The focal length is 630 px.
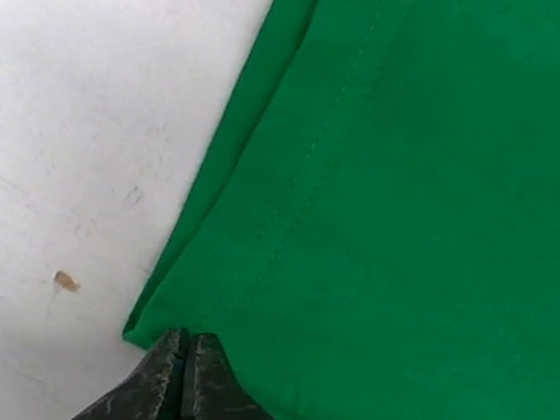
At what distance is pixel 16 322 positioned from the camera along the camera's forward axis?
161 mm

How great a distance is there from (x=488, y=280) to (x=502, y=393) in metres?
0.029

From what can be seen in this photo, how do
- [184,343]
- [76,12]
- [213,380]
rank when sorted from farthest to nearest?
1. [76,12]
2. [184,343]
3. [213,380]

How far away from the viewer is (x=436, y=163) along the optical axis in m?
0.159

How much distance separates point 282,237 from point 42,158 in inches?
2.54

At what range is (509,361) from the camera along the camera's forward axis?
162 millimetres

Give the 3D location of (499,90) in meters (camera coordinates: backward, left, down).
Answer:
(-0.158, -0.051, -0.028)

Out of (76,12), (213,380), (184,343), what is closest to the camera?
(213,380)

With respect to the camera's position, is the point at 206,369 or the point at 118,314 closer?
the point at 206,369

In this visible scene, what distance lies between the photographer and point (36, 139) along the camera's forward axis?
158mm

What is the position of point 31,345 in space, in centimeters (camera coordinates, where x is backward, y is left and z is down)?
(-16.1, 6.7, 3.6)

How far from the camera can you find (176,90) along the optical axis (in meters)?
0.158

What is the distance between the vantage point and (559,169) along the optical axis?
159 mm

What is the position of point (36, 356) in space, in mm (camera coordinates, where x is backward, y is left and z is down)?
(-161, 65, 39)

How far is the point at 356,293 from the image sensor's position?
160 millimetres

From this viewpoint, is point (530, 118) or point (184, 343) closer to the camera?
point (184, 343)

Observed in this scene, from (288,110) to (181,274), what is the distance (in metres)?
0.049

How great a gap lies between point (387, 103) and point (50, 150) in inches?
3.32

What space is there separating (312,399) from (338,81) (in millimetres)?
80

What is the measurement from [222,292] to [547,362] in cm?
8.3

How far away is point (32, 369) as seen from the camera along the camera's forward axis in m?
0.161

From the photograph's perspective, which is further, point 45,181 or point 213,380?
point 45,181

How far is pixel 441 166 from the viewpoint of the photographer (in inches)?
6.26
